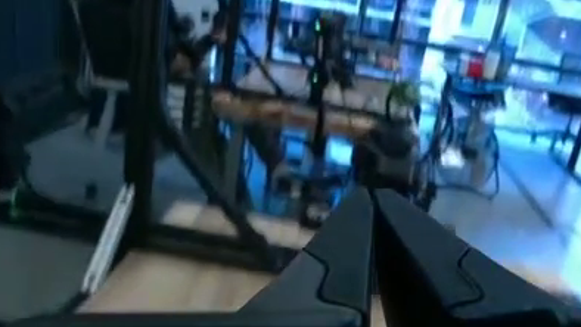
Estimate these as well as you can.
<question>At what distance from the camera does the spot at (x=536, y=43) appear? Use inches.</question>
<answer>147 inches</answer>
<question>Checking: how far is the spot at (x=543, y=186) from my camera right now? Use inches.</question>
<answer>137 inches</answer>
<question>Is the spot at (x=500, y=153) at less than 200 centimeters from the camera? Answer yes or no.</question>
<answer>no</answer>
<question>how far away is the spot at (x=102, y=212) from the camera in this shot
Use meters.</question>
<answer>0.84 meters</answer>
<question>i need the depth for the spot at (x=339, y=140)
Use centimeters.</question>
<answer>162 centimeters</answer>
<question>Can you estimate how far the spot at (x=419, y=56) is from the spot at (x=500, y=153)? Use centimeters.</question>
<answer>108 centimeters</answer>
